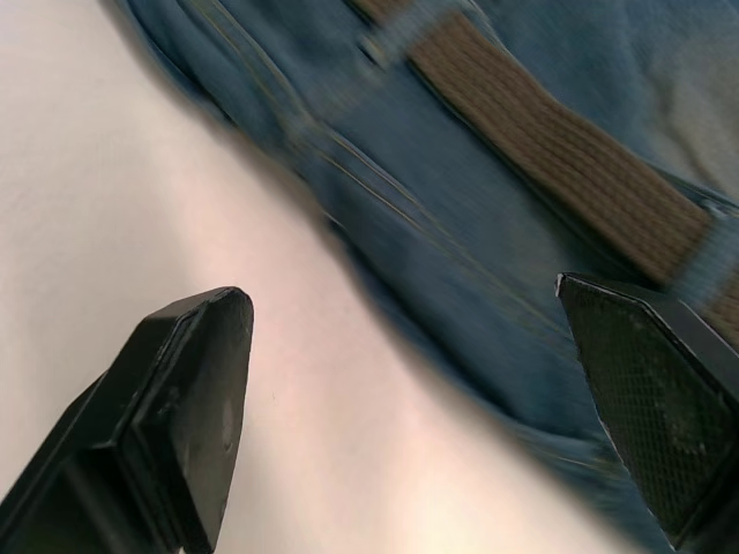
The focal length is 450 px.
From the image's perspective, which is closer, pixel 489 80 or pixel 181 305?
pixel 181 305

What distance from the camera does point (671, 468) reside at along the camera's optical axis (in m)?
0.065

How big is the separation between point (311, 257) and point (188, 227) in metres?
0.046

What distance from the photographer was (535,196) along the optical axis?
0.151 metres

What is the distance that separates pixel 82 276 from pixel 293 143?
8.7cm

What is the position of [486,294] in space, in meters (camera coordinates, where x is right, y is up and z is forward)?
(0.040, -0.007, 0.152)

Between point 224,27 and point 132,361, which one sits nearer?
point 132,361

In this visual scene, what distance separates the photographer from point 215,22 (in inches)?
6.58

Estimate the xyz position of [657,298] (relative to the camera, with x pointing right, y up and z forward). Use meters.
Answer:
(0.047, -0.004, 0.073)

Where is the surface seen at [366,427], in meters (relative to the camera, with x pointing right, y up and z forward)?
(0.000, -0.054, 0.158)

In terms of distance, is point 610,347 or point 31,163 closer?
point 610,347

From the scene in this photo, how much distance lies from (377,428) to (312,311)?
47 millimetres

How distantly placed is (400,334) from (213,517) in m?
0.100

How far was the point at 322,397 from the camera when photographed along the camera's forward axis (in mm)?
158

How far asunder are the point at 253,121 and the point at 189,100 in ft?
0.097

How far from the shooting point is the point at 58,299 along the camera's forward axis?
0.154 m

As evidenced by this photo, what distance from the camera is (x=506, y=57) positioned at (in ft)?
0.515

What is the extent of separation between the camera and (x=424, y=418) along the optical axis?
0.528 feet

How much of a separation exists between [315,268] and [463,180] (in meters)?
0.060

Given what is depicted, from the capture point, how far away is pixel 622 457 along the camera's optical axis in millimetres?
75

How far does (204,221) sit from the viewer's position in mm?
168
